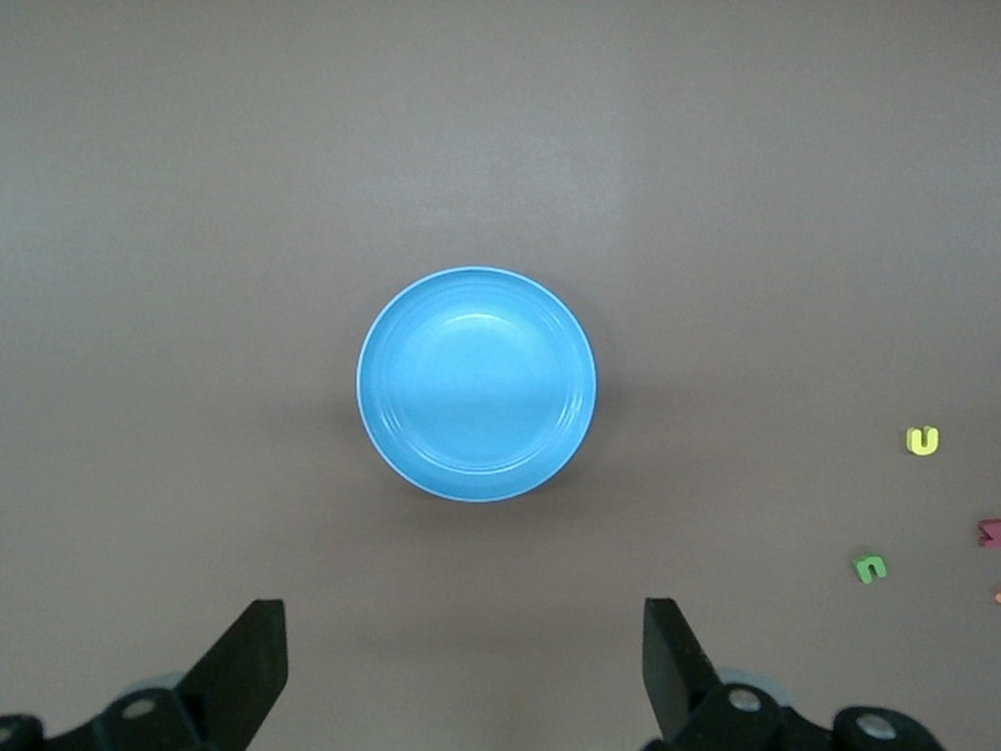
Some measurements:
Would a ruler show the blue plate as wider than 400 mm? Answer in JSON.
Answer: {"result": false}
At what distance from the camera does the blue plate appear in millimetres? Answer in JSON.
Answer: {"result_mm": 518}
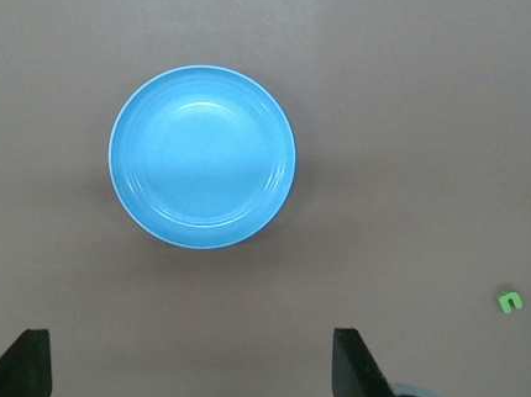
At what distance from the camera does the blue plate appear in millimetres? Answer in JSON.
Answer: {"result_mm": 522}
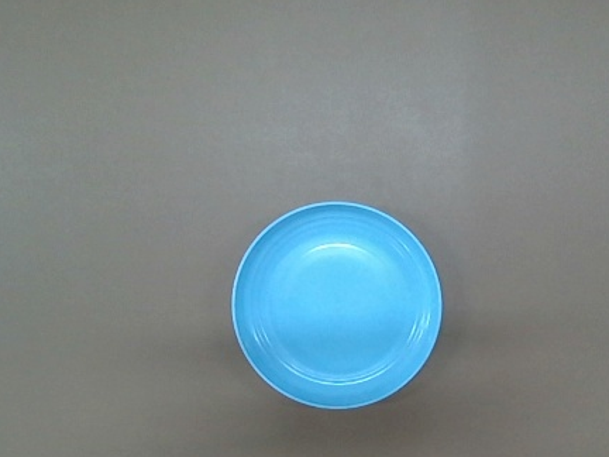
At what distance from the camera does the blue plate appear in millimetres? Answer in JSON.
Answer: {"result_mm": 531}
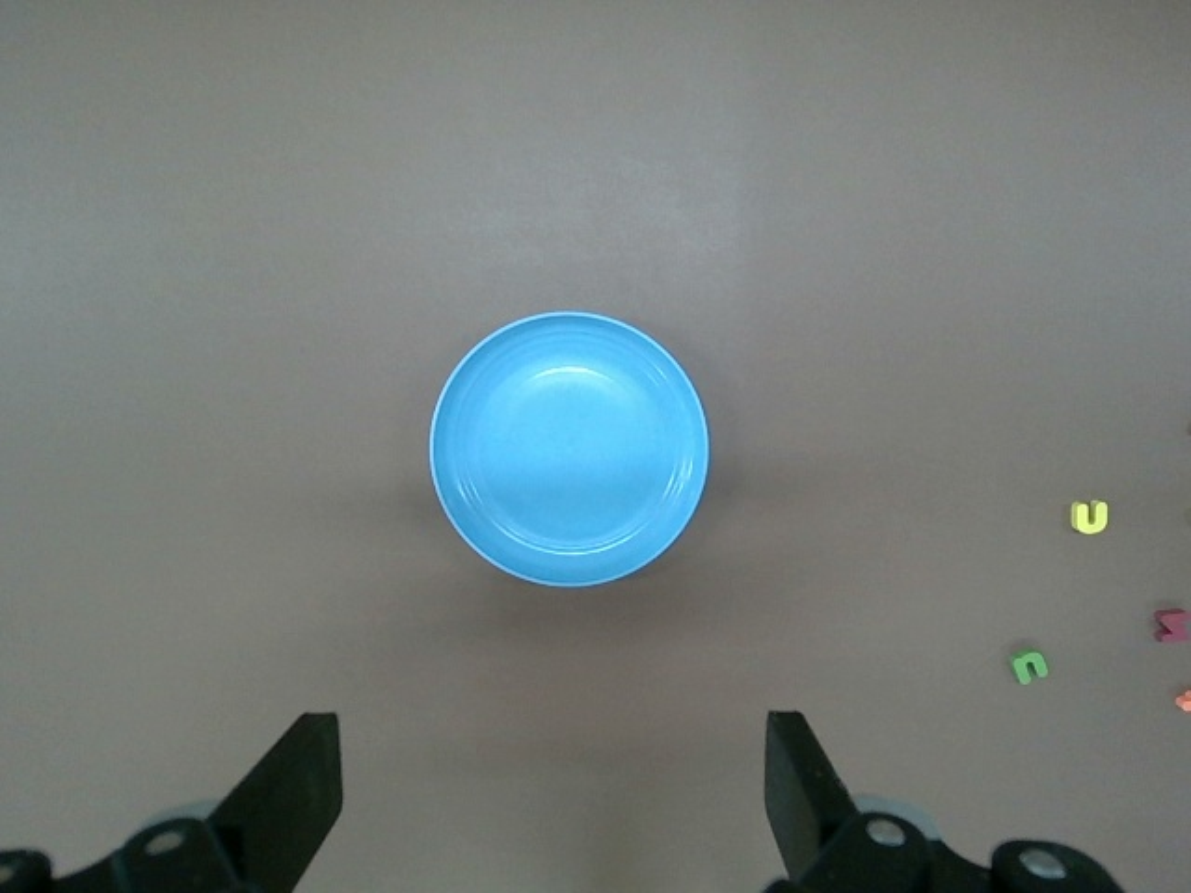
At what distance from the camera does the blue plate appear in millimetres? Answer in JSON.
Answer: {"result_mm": 526}
